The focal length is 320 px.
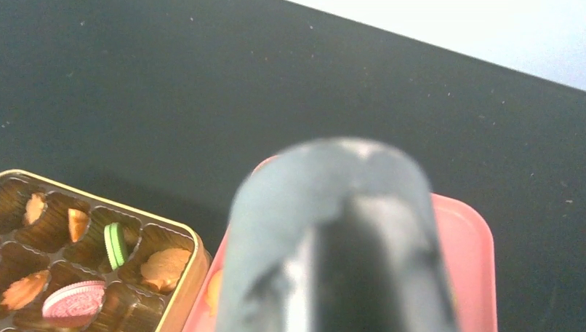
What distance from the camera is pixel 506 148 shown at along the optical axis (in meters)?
0.340

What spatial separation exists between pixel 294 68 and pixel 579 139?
1.093 feet

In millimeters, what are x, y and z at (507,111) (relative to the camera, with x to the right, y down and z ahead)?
(251, -64, 369)

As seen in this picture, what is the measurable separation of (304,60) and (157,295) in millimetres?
317

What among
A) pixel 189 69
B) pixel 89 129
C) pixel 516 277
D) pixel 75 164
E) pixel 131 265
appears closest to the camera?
pixel 131 265

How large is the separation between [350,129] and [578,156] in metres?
0.245

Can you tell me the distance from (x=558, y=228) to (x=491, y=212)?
0.196 ft

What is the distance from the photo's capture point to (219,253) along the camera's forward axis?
25.4 centimetres

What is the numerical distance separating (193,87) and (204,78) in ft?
0.064

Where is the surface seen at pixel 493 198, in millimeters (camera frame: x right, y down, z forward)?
(195, 31, 306)

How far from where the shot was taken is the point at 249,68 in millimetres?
395

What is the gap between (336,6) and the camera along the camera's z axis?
47.8cm

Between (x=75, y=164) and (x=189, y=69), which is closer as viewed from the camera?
(x=75, y=164)

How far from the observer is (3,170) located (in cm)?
30.6

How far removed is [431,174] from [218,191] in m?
0.212

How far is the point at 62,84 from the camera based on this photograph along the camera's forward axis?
372mm

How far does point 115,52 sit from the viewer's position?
40.7cm

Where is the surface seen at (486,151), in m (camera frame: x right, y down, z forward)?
(0.206, -0.016, 0.336)

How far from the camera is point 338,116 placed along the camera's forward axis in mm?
356

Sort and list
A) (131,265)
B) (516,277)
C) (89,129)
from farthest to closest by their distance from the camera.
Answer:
(89,129)
(516,277)
(131,265)

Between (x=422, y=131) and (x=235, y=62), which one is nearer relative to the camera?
(x=422, y=131)

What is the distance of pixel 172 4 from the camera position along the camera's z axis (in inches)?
18.56

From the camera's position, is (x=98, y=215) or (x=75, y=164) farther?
(x=75, y=164)
